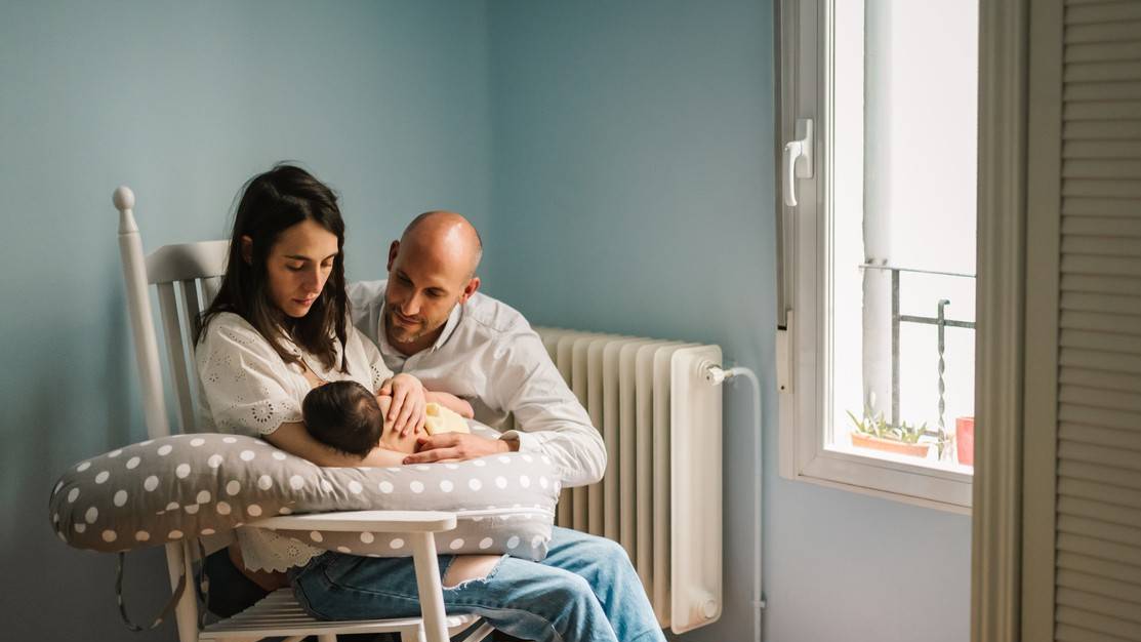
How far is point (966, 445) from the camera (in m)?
2.23
